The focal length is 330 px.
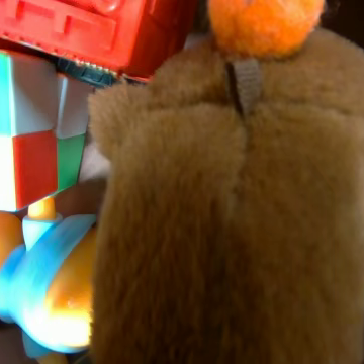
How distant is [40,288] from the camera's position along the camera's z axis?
0.124 meters

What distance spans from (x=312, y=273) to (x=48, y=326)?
10.5 centimetres

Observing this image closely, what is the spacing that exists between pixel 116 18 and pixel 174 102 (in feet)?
0.109

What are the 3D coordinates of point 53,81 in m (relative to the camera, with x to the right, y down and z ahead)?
(-0.044, -0.035, 0.119)

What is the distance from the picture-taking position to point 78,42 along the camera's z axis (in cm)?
8.4

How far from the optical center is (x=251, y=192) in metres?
0.054

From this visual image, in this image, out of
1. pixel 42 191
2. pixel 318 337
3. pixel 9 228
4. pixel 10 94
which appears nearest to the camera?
pixel 318 337

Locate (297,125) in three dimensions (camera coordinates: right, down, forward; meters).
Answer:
(0.020, -0.010, 0.055)

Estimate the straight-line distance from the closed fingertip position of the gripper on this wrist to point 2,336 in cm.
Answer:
11.0

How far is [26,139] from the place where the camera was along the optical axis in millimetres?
113

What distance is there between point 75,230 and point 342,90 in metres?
0.116

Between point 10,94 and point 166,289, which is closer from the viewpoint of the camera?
point 166,289

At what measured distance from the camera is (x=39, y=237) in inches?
5.54

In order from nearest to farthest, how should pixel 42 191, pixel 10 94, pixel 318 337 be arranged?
pixel 318 337 < pixel 10 94 < pixel 42 191

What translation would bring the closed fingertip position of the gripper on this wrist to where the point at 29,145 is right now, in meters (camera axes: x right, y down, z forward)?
(-0.061, -0.046, 0.021)

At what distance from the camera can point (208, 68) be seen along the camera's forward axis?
0.062 m

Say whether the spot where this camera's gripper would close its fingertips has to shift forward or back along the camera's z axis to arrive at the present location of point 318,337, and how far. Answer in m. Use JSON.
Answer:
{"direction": "back", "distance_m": 0.045}

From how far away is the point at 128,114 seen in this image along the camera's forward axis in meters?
0.064

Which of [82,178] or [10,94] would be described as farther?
[82,178]

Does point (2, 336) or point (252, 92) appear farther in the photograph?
point (2, 336)

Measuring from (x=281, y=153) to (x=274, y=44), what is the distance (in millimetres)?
20

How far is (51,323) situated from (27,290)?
0.048 ft

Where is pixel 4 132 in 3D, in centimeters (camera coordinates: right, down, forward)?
(-5.3, -1.5, 10.7)

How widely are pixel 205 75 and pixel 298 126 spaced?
20 millimetres

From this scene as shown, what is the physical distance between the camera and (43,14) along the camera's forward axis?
82 millimetres

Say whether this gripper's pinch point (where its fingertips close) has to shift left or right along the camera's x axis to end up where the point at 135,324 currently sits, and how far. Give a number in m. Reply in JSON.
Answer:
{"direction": "left", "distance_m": 0.019}

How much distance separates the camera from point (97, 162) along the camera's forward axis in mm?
159
